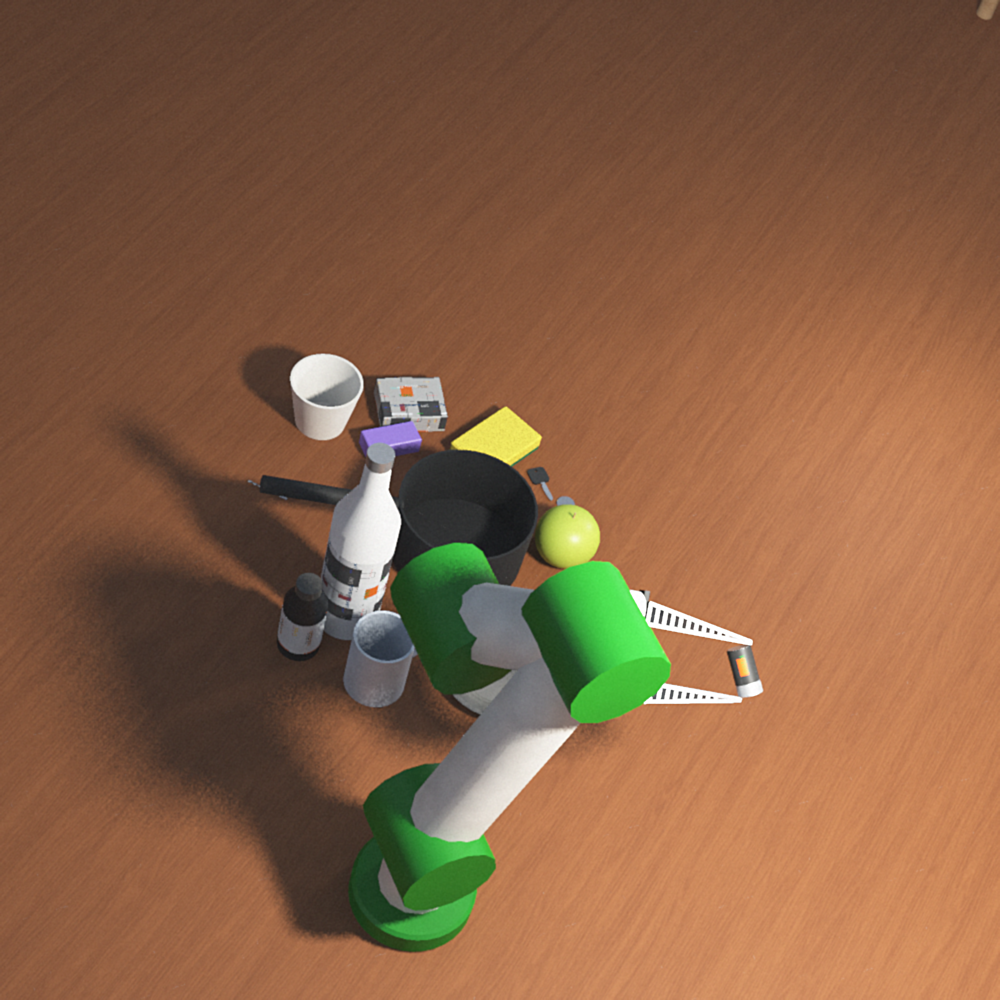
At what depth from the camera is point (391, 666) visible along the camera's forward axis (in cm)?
223.9

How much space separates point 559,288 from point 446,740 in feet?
2.538

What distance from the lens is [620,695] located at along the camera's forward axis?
6.073ft

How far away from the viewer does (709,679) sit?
7.923 ft

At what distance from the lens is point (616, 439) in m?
2.632

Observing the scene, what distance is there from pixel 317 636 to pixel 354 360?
48.0 centimetres

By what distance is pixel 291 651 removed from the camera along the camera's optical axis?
7.572ft

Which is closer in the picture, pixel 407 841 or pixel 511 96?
pixel 407 841

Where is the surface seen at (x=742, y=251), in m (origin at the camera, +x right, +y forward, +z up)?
(0.354, 2.909, 0.363)

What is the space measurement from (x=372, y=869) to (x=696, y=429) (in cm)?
83.1

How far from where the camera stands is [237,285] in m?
2.679

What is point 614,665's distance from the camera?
1.800 metres

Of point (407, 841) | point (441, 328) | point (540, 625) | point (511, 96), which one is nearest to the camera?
point (540, 625)

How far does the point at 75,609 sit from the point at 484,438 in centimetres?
57.2

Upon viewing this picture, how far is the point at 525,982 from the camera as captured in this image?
2121mm

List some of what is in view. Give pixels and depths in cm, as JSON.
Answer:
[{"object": "pot", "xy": [449, 507], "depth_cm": 250.2}, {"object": "mug", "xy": [378, 659], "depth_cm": 233.9}]

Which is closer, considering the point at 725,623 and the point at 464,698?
the point at 464,698

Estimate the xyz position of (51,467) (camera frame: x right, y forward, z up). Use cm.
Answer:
(-54.8, 243.1, 4.0)
